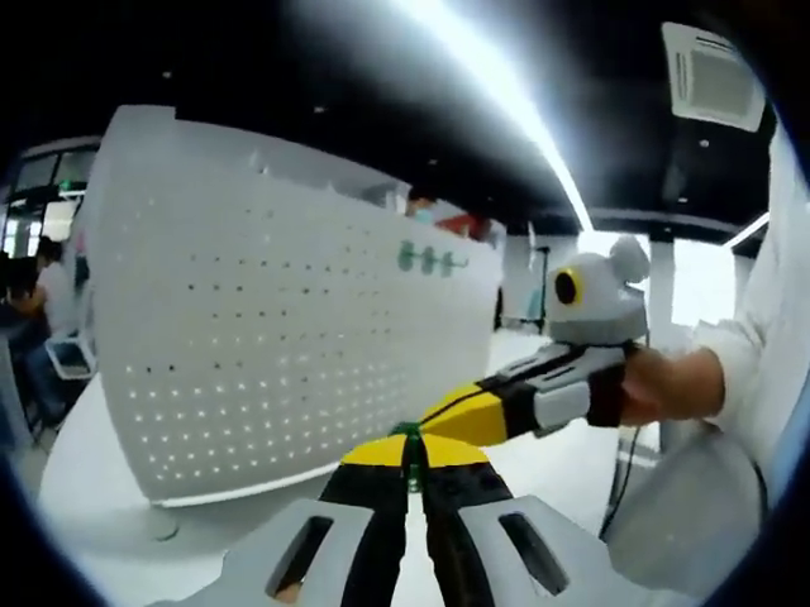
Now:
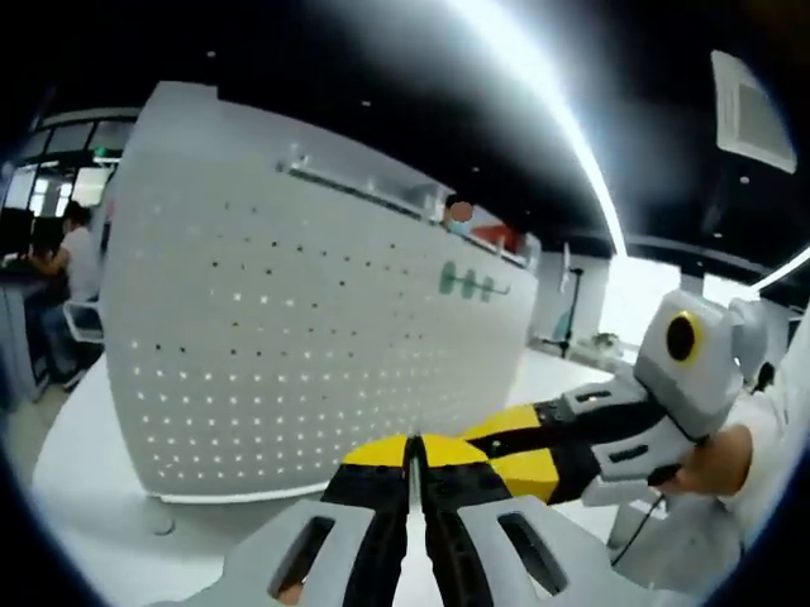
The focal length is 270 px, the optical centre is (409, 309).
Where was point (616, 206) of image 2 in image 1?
[577, 183]
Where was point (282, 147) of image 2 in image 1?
[242, 160]
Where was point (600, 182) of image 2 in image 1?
[558, 161]
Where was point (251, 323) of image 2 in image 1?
[230, 332]
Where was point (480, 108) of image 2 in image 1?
[433, 101]
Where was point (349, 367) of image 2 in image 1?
[325, 366]
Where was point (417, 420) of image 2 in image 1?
[396, 410]
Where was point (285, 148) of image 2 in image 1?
[245, 161]
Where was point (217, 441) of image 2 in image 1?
[212, 452]
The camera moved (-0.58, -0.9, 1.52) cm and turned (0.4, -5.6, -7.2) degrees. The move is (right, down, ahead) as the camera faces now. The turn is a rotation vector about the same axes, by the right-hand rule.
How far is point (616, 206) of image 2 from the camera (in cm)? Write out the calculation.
In image 1: (577, 183)
Lens distortion: too large to triangulate
Depth ≈ 280.7 cm
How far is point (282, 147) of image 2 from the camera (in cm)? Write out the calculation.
In image 1: (242, 160)
Lens distortion: too large to triangulate
Depth ≈ 215.6 cm
